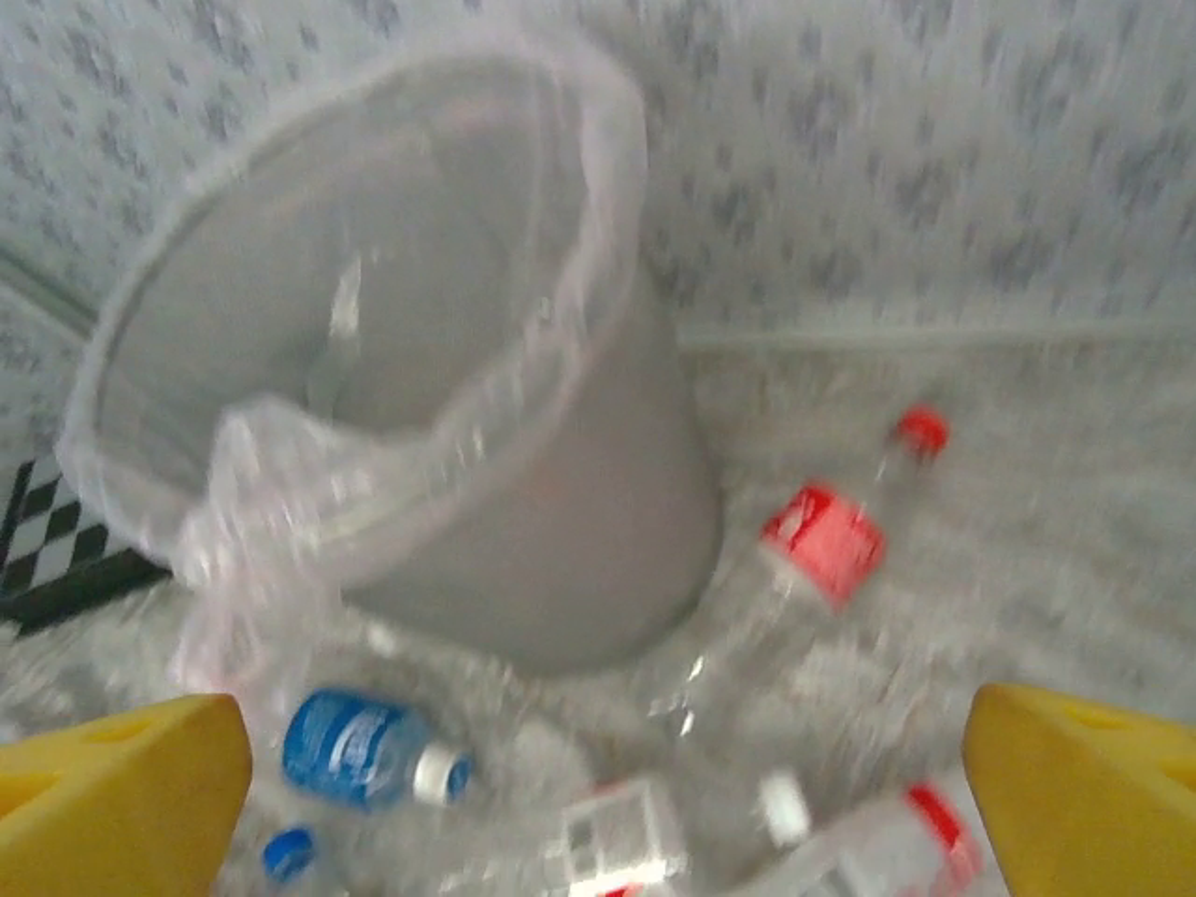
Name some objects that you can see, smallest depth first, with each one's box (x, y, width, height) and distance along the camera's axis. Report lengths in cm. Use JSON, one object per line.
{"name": "clear plastic bottle", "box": [740, 768, 254, 129], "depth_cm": 32.8}
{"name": "clear plastic bottle", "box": [407, 776, 283, 121], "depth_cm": 35.9}
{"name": "clear plastic bottle", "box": [632, 406, 317, 355], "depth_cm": 39.8}
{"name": "small blue bottle", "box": [282, 688, 191, 125], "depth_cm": 43.3}
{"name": "gray trash can", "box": [60, 24, 659, 649], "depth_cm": 45.0}
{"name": "black and white chessboard", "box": [0, 454, 166, 178], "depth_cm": 64.0}

